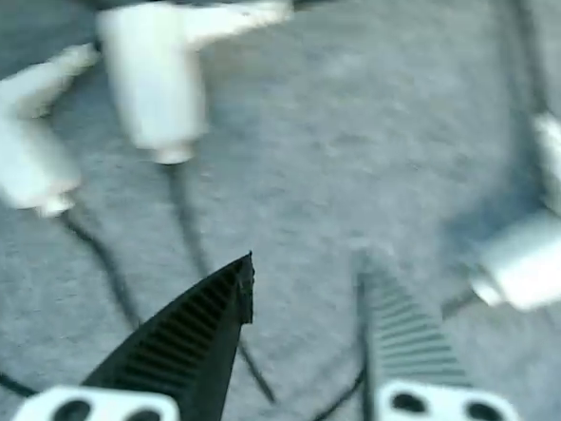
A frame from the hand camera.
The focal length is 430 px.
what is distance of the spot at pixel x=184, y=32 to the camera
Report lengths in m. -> Estimated at 0.177 m.
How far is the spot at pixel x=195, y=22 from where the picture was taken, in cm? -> The depth is 17.6 cm.
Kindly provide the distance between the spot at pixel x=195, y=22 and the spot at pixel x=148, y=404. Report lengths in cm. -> Best guess: 15.1 cm.
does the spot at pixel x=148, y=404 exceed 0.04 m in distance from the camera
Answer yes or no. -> Yes
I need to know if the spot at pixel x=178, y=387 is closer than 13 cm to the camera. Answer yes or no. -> Yes
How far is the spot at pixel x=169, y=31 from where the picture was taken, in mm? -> I'd say 176 mm.
